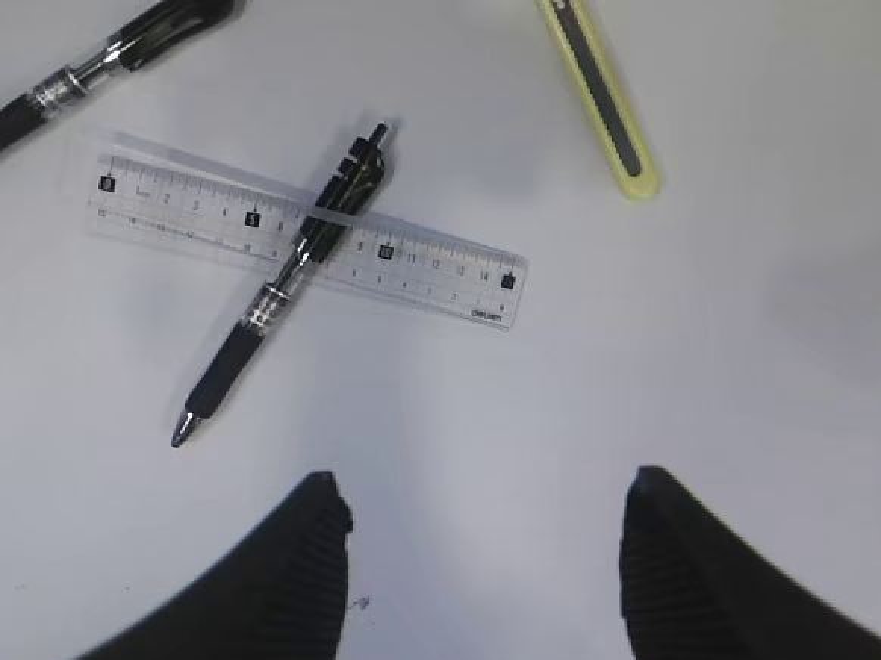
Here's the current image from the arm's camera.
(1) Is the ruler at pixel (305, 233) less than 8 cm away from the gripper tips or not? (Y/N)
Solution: N
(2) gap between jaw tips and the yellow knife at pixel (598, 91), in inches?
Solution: About 8.2 in from the yellow knife at pixel (598, 91).
